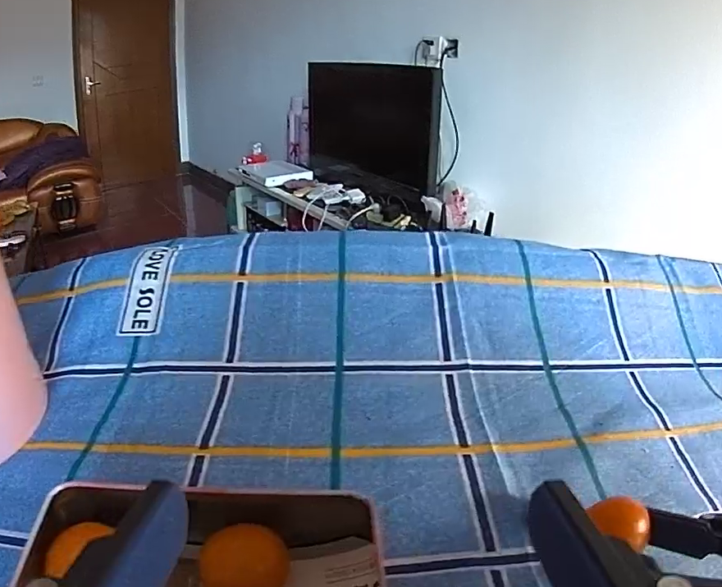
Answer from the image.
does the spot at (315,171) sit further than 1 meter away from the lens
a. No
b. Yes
b.

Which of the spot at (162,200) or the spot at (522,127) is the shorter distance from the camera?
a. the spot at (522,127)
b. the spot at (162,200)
a.

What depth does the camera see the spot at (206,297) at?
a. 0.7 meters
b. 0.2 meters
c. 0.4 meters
c.

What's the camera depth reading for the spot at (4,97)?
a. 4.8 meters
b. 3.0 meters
b.

